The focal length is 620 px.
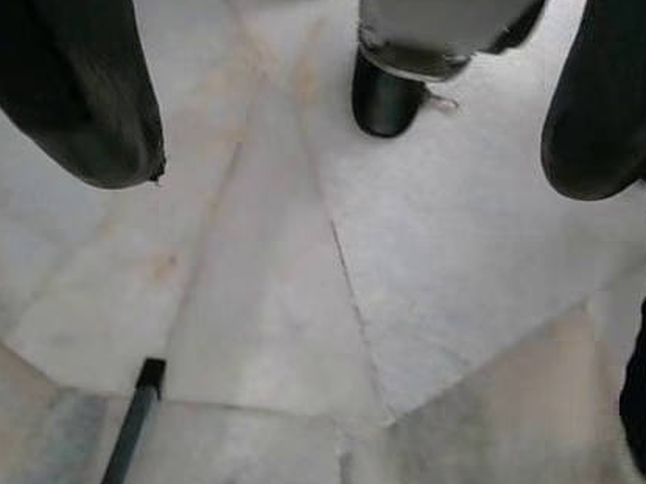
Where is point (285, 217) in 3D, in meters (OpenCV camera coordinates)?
(-0.037, -0.025, 0.617)

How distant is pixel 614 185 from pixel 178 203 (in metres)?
0.555

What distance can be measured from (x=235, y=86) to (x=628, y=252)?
43.3 centimetres

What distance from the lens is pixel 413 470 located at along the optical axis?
627mm

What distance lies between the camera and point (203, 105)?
61.1cm

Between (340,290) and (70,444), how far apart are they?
0.998ft

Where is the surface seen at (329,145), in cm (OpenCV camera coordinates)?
(0.6, -9.6, 61.5)

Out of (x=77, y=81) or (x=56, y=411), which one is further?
(x=56, y=411)

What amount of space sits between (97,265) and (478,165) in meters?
0.391

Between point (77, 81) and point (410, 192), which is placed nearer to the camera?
point (77, 81)

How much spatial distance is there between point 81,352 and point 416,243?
1.138 ft

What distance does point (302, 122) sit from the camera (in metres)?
0.614

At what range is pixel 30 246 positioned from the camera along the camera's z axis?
2.019ft

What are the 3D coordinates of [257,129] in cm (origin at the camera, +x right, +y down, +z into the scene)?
(-6.4, -11.1, 61.3)

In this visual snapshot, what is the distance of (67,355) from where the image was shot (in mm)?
618

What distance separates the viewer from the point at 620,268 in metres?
0.627

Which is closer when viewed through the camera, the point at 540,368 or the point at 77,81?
the point at 77,81

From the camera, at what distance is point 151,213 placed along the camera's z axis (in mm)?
616

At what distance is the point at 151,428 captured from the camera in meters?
0.619

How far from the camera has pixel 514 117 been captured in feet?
2.031
